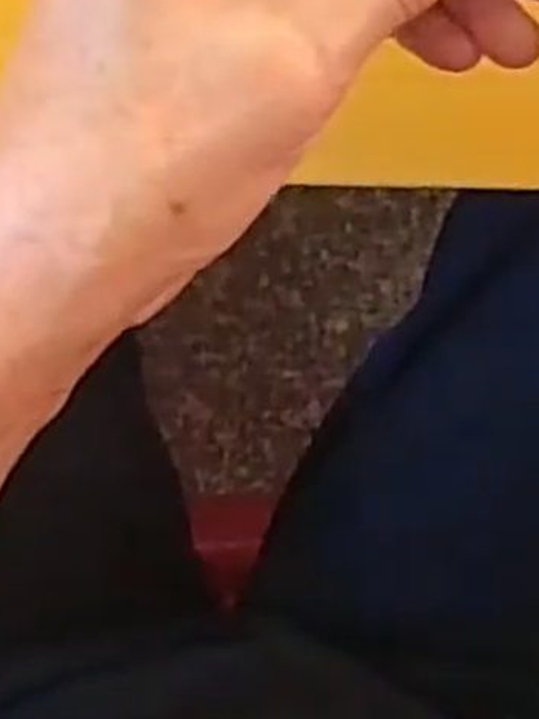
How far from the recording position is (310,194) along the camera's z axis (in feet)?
2.738

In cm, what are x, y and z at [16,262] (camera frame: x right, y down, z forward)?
(-4.4, -1.7, 20.2)

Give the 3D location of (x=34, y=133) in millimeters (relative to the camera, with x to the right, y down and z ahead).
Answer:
(-41, -39, 199)

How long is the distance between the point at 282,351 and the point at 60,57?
0.653 meters

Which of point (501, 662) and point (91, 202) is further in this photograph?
point (501, 662)

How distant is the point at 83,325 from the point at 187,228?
0.088 ft

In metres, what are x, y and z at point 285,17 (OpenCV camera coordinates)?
(0.003, -0.058, 0.195)

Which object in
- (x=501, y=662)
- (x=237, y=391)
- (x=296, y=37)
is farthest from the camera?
(x=237, y=391)

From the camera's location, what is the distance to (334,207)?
2.764ft

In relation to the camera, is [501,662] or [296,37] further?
[501,662]

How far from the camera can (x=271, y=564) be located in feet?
1.682

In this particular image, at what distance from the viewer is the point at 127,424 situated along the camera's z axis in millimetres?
478

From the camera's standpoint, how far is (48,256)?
0.201 m

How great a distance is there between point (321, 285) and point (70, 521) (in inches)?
16.67

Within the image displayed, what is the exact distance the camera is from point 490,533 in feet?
1.400

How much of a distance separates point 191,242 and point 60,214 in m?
0.023

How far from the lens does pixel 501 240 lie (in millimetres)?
425

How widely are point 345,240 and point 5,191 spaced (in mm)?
656

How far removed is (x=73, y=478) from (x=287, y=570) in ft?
0.324

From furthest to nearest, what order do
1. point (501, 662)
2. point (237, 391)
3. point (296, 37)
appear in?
point (237, 391), point (501, 662), point (296, 37)

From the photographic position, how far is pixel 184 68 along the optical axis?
19.3 centimetres

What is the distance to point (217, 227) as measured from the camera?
0.677 ft

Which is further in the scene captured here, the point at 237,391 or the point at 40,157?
the point at 237,391
